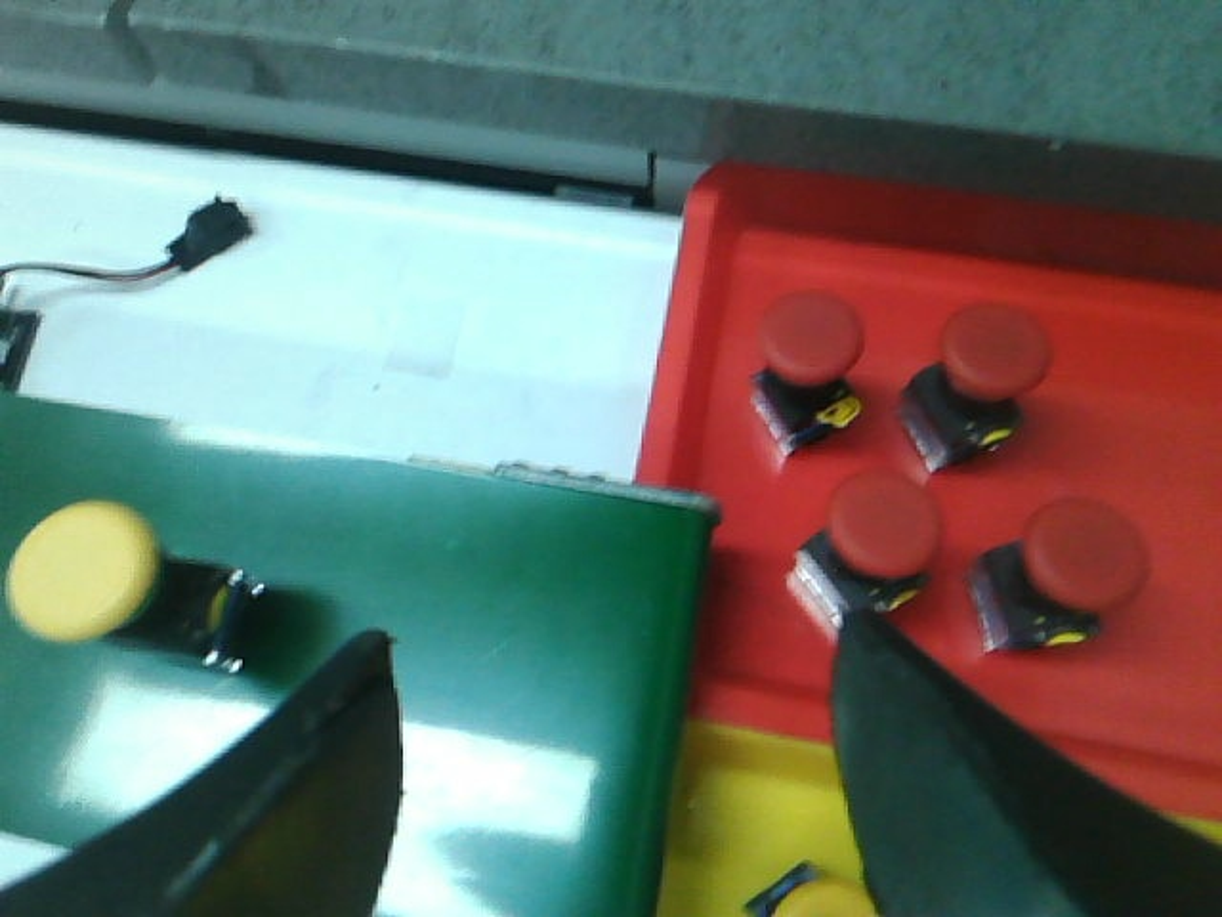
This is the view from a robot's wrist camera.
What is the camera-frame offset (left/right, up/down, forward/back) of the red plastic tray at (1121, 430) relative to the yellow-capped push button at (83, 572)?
right: 35.7 cm, up: 3.9 cm, forward: 13.5 cm

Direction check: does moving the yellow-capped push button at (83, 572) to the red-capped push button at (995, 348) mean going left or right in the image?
right

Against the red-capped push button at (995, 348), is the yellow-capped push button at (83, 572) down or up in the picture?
down

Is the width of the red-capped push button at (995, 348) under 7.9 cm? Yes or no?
yes

